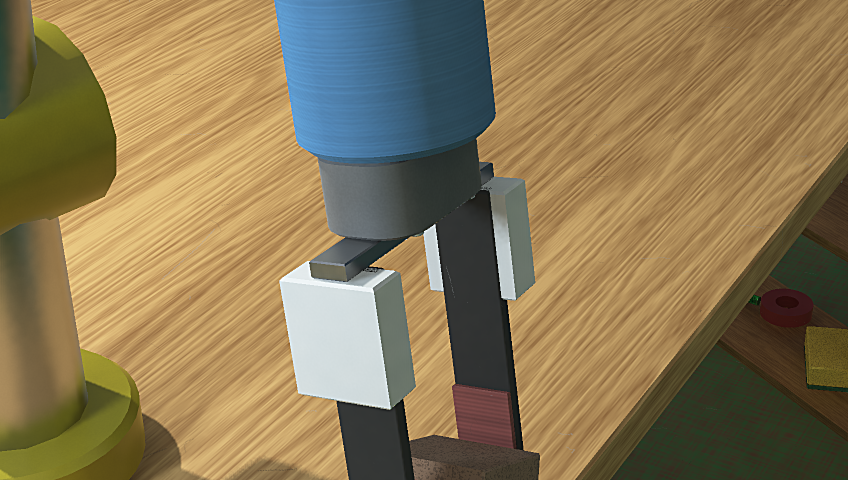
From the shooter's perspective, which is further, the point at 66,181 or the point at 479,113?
the point at 66,181

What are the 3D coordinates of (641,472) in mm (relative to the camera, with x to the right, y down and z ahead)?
(263, 281, 1818)

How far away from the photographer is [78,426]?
768mm

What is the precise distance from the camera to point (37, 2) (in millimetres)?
1396

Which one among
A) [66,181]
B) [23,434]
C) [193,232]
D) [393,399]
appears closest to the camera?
[393,399]

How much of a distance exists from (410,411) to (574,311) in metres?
0.140

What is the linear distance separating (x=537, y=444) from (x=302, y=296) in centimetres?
36.2

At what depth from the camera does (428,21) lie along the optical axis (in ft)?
1.465

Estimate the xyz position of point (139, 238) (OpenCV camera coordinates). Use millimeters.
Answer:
(-191, -1, 1007)

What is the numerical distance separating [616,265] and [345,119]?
53.0cm

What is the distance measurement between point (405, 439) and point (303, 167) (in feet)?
2.039

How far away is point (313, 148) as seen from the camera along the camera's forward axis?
1.540 ft

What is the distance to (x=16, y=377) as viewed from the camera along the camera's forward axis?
73.3 centimetres

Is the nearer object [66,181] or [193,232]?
[66,181]

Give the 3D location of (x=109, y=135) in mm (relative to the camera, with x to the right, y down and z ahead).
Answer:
(-148, -49, 707)

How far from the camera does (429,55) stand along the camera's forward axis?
1.476ft

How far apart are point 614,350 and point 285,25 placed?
46.5 centimetres

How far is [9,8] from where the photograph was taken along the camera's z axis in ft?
2.138

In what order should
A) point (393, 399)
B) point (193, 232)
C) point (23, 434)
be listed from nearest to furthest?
point (393, 399), point (23, 434), point (193, 232)

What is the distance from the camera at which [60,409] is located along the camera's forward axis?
75.8 cm

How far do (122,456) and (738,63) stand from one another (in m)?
0.676

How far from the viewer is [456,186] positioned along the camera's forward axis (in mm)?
489
